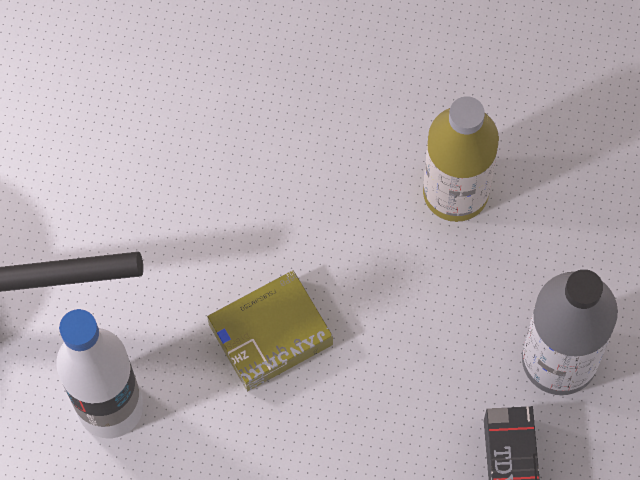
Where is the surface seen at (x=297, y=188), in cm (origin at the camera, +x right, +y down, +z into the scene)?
(-2.1, -4.9, 185.7)

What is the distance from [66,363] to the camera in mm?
1626

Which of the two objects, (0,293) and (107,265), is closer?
(107,265)

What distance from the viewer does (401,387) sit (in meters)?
1.787

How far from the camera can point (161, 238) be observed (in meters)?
1.841

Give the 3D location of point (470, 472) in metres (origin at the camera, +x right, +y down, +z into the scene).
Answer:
(0.134, 0.208, 1.758)

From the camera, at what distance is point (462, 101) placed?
5.546 feet

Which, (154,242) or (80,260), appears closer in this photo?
(80,260)

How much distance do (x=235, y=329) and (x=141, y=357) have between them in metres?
0.093

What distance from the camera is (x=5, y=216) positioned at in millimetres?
1851

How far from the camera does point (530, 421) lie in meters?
1.733

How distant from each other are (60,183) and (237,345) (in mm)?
243

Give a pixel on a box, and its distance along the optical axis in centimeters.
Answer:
[270,330], 177.8 centimeters

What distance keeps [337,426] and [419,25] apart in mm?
411

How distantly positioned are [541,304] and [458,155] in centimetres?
15.5

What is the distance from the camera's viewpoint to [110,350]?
162.6 cm

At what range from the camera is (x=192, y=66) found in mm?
1903
